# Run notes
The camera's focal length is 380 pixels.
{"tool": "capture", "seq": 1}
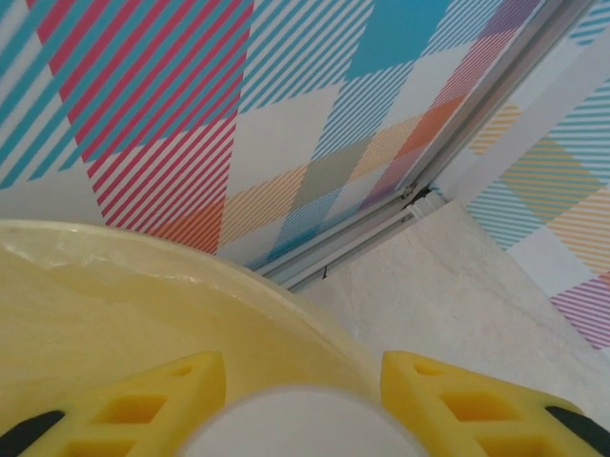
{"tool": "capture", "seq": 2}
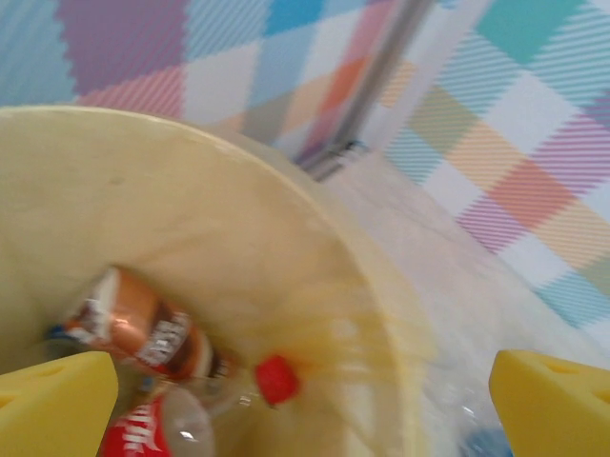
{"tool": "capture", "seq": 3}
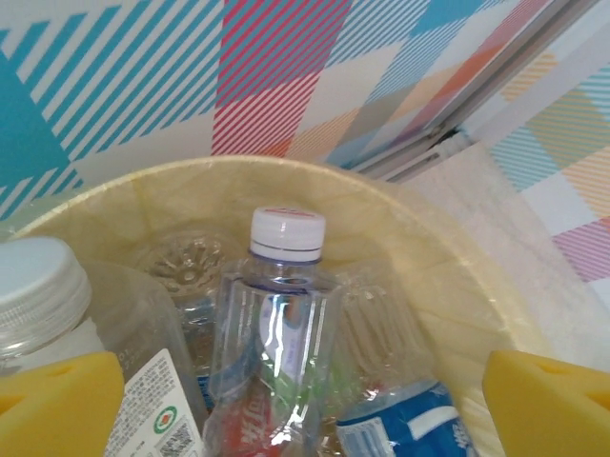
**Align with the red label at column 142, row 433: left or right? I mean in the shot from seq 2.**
Left.

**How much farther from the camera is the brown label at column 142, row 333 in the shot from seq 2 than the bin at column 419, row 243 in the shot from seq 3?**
81 millimetres.

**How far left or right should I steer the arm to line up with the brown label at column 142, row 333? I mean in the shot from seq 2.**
Left 118 millimetres.

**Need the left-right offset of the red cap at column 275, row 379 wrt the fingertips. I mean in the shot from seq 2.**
Left 16 millimetres.

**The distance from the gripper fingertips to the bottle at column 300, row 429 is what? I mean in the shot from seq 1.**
32 millimetres.

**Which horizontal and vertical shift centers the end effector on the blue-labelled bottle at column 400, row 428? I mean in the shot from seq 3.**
Right 46 millimetres; down 84 millimetres.

